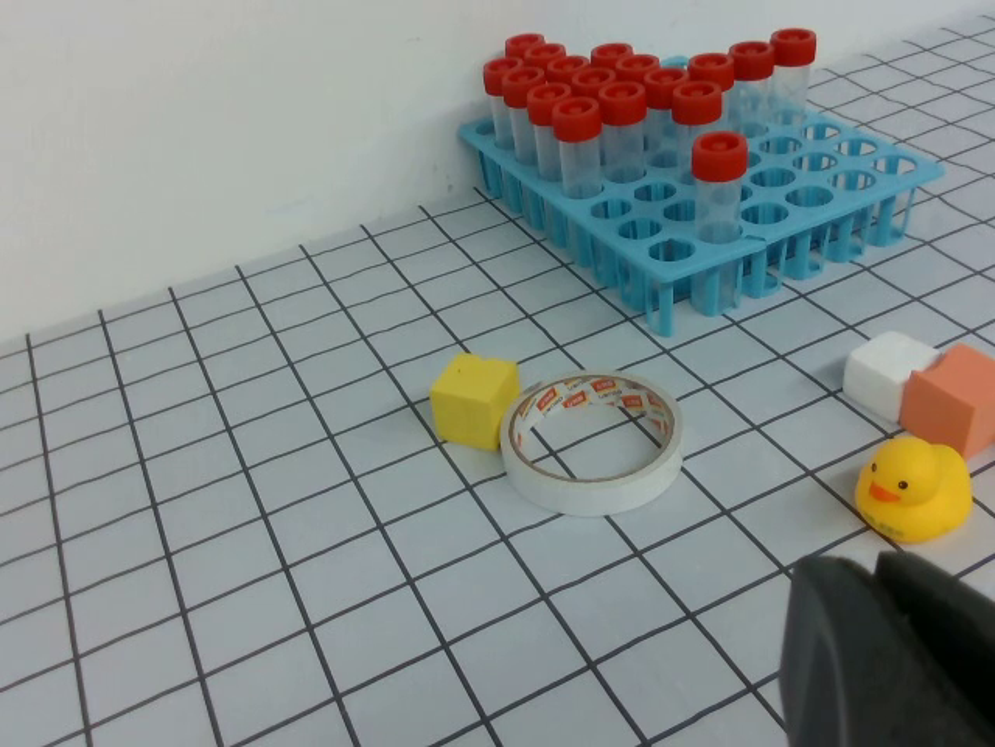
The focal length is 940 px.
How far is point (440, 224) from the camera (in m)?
0.709
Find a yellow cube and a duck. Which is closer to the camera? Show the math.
Yellow cube: at (474, 389), depth ≈ 48.1 cm
Duck: at (913, 489), depth ≈ 39.8 cm
Comparison: 39.8 < 48.1
Answer: duck
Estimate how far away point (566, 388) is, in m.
0.512
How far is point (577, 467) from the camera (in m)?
0.478
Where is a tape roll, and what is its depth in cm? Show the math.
Pixel: (602, 497)
Edges: (501, 443), (680, 443)
Size in pixels = 680 − 501 = 179 px
Actual size ≈ 8.8 cm
Depth = focal length × actual size / size in pixels = 940 × 8.8 / 179 = 46.2 cm
